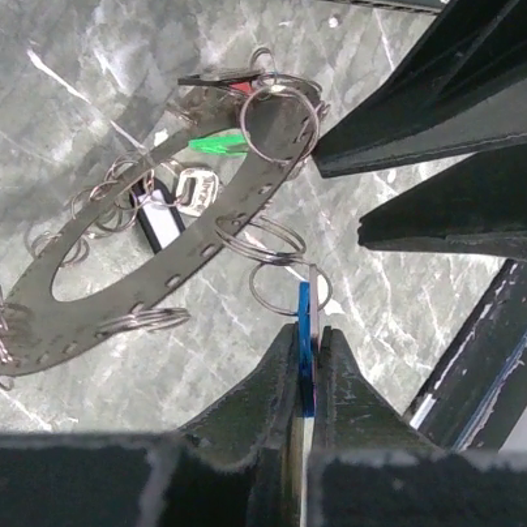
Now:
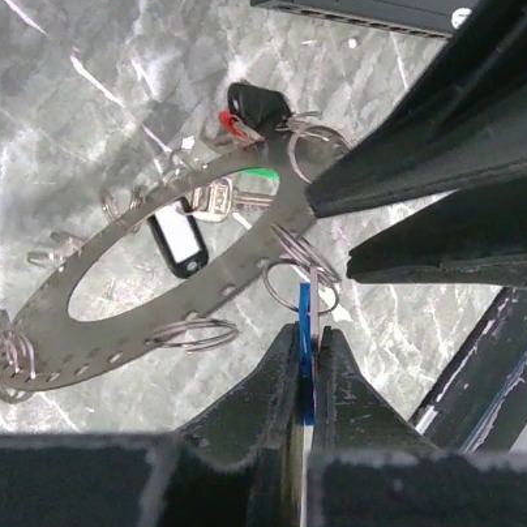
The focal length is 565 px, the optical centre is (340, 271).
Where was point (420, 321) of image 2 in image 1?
[415, 309]
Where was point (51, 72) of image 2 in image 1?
[7, 68]
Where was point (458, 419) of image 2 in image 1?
[457, 405]
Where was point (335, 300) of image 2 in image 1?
[328, 293]
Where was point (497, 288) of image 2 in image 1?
[494, 270]
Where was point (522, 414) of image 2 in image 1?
[522, 396]
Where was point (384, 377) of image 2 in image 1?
[379, 368]
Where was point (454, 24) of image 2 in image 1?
out of view
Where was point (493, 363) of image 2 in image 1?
[492, 347]
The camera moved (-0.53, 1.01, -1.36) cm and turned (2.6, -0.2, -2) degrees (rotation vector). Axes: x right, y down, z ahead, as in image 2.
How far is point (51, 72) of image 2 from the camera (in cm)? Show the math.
In image 1: (7, 68)
Lens distortion: small
Without the rotation = (7, 68) rotated by (-2.6, 0.2, 2) degrees = (21, 86)
Shift in x = 21 - 51 = -30 px
Pixels from centre = 21 - 340 = -319 px
Depth = (focal length * move right - pixels from centre * move ahead) / shift = (565 * (-0.53) - (-319) * (-1.36)) / (-30) = (-299.45 - 433.84) / (-30) = -733.29 / (-30) = 24.4 cm
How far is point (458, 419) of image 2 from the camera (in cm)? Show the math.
In image 1: (457, 405)
Lens distortion: small
Without the rotation = (457, 405) rotated by (-2.6, 0.2, 2) degrees = (455, 437)
Shift in y = 437 - 419 = 18 px
Pixels from centre = 437 - 271 = 166 px
Depth = (focal length * move down - pixels from centre * move ahead) / shift = (565 * 1.01 - 166 * (-1.36)) / 18 = (570.65 - (-225.76)) / 18 = 796.41 / 18 = 44.2 cm
